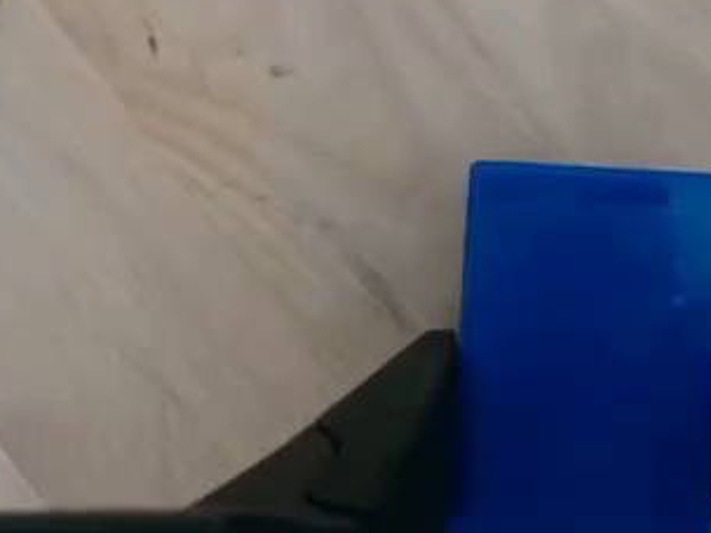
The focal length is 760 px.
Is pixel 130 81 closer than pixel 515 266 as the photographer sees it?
No

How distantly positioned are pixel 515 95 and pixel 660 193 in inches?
1.09

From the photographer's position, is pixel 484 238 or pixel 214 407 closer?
pixel 484 238

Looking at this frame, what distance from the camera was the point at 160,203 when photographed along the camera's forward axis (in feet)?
0.383

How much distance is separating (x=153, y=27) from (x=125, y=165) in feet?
0.067

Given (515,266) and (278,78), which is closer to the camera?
(515,266)

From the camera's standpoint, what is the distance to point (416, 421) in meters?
0.077

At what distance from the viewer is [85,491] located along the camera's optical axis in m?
0.121

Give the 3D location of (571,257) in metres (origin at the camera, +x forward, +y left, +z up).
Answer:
(0.088, -0.026, 0.001)

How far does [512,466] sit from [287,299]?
41mm

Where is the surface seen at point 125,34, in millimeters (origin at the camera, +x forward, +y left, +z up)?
(117, 33, 34)

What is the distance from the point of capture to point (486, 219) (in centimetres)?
9.1

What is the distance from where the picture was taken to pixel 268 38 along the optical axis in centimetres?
11.2

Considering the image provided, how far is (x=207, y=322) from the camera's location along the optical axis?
11.6 cm

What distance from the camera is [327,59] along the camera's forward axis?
11.0 centimetres

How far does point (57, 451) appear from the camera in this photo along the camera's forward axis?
12.2 cm

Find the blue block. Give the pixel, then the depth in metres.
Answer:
[599,388], 0.088 metres
